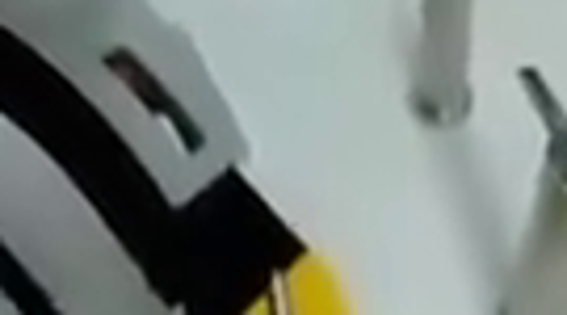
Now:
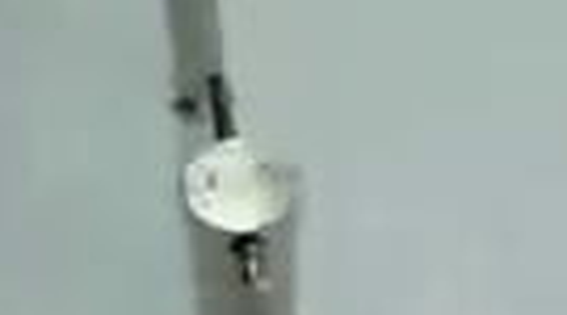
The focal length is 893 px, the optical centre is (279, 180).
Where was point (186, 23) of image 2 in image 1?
[430, 54]
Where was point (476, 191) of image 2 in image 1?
out of view
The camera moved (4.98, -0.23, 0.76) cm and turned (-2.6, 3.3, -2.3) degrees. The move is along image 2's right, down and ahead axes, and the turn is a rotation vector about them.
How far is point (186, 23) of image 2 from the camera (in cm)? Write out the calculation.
Match in image 1: (430, 54)
Lens distortion: small
With the camera's turn undone = (430, 54) rotated by (2.6, -3.3, 2.3) degrees = (384, 19)
Parallax in x = 384 - 186 = 198 px
Pixels from centre = 384 - 279 = 105 px
Depth = (focal length * move right - pixels from centre * move ahead) / parallax = (893 * 4.98 - 105 * 0.76) / 198 = (4447.14 - 79.8) / 198 = 4367.34 / 198 = 22.1 cm
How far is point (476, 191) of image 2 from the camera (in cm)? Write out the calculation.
Match in image 1: out of view, so can't triangulate
Depth: about 22.5 cm
